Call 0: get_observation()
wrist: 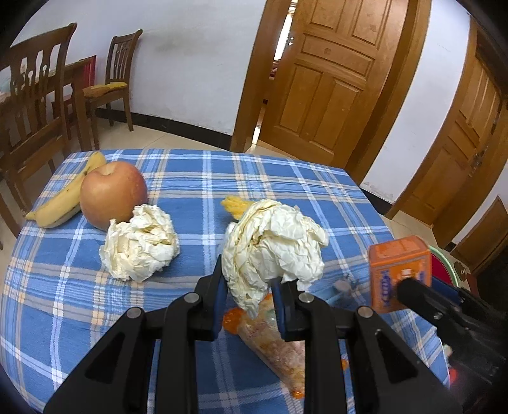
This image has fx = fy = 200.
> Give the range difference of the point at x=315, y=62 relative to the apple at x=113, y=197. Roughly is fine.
37 in
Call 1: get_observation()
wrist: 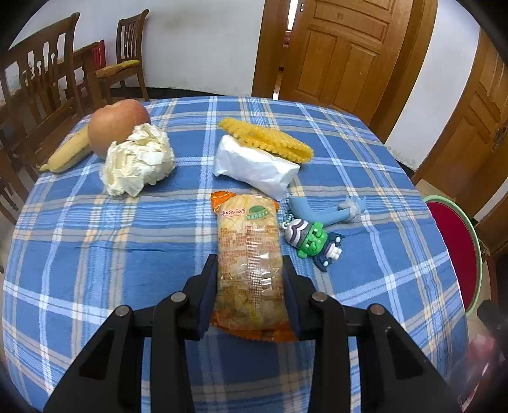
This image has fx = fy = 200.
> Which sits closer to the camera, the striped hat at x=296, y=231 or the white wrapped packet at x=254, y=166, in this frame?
the striped hat
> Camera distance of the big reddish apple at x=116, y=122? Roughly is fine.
5 in
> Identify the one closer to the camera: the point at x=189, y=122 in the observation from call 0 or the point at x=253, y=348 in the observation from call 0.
the point at x=253, y=348 in the observation from call 0
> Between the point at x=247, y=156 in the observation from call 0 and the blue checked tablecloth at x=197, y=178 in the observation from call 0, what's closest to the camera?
the blue checked tablecloth at x=197, y=178 in the observation from call 0
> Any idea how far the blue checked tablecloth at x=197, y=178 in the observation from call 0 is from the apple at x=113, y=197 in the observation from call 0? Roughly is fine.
5 in
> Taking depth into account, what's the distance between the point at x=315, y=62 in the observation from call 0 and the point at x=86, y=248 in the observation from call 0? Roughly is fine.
62 in
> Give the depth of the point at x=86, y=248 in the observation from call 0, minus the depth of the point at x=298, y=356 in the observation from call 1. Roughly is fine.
2 in
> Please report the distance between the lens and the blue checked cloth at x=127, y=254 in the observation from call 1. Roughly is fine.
5 in
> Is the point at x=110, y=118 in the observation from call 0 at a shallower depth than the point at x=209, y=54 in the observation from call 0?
no
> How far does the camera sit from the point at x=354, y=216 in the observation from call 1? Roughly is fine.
6 in
